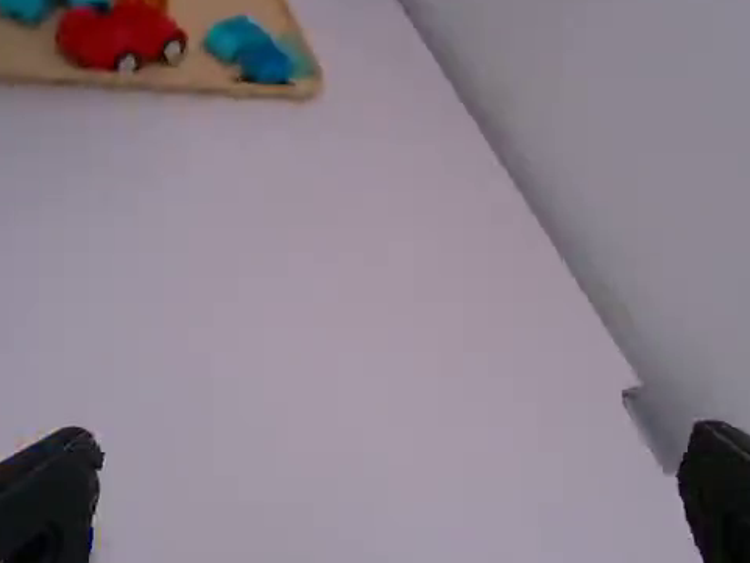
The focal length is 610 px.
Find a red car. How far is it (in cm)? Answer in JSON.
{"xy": [123, 36], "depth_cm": 47.3}
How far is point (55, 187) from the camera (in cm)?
39.2
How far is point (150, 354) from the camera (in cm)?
34.1
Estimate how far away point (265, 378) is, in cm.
35.8
